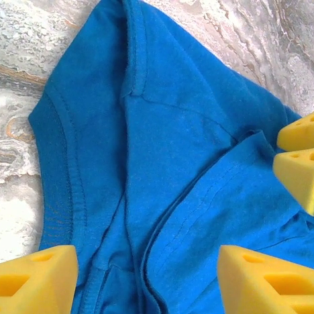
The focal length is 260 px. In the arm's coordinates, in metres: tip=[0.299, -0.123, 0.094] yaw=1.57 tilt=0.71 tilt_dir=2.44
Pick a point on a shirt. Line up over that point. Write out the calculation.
Shirt: at (160, 134)
Spot straight below the gripper: (89, 228)
Error right in the picture ≈ 0.045 m
Error up in the picture ≈ 0.058 m
Picture right, in the arm's axes = (cos(yaw), sin(yaw)) = (cos(1.57), sin(1.57)) = (0.001, 1.000)
Picture up, in the arm's axes = (-sin(yaw), cos(yaw)) = (-1.000, 0.001)
Move = error right × picture right + error up × picture up = 0.045 × (0.001, 1.000) + 0.058 × (-1.000, 0.001) = (-0.058, 0.045) m
Goal = tip + move = (0.299, -0.123) + (-0.058, 0.045) = (0.241, -0.078) m
Length of the move = √((-0.058)² + 0.045²) = 0.073 m
Lined up to begin with (within 0.02 m)? 0.073 ≥ 0.02, so no
